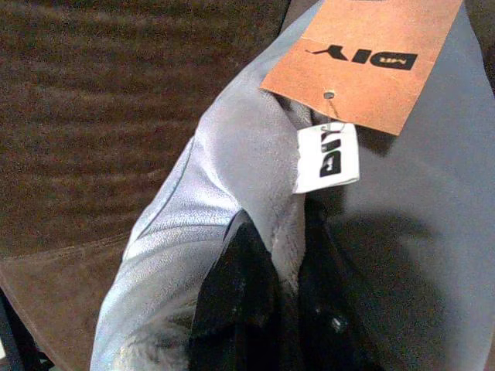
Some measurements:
After the wrist spins the camera 180 degrees about its viewing axis, where does the orange cardboard tag at (368,52) appear, left or right? Left.
Does the left side of the frame lie nearer to the orange cardboard tag at (368,52) than the right side does? No.
Suppose the small white tag at (329,152) gets bumped leftward in the photo. Does that move it toward the centre? Yes.
